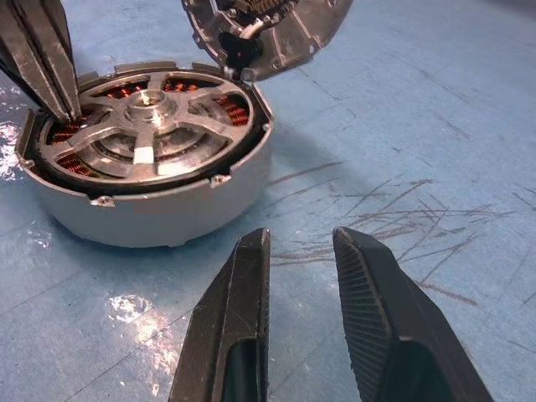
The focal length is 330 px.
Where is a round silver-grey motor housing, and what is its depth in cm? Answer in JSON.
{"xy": [164, 157], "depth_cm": 11.5}
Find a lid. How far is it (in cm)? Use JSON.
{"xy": [257, 38], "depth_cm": 13.0}
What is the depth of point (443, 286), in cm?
13.1
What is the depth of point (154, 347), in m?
0.106
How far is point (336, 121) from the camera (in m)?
0.199
